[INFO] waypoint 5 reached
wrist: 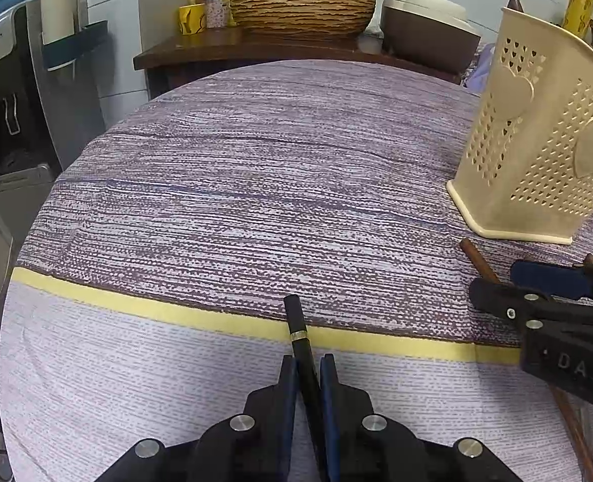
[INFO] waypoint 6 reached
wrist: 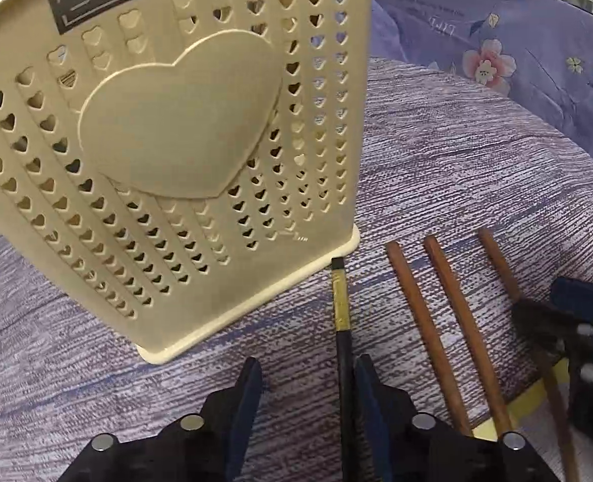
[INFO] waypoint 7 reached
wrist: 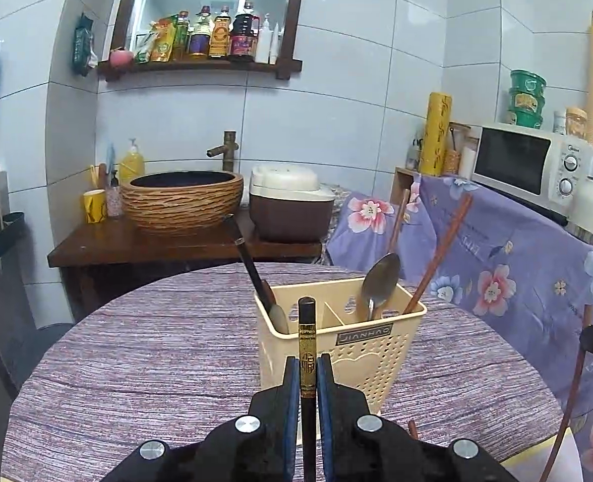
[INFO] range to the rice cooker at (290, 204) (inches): 30.2
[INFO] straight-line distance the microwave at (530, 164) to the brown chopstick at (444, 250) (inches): 31.9
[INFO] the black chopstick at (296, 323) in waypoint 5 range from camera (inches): 5.3
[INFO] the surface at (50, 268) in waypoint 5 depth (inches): 5.9
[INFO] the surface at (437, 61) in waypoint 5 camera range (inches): 22.9
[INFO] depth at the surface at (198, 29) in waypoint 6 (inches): 2.3
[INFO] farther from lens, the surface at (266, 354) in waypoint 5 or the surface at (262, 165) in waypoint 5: surface at (262, 165) in waypoint 5
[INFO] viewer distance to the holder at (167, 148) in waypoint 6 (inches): 3.0
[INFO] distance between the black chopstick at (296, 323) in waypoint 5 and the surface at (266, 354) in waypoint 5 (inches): 0.8
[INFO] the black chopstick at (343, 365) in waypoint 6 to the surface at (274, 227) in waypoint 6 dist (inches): 2.5
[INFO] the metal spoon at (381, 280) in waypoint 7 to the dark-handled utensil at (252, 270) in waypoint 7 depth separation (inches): 1.8
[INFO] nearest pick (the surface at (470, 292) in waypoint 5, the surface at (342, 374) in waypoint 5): surface at (342, 374) in waypoint 5
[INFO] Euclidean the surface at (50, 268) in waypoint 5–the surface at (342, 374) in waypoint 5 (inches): 7.2
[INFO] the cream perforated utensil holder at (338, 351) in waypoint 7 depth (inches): 9.0
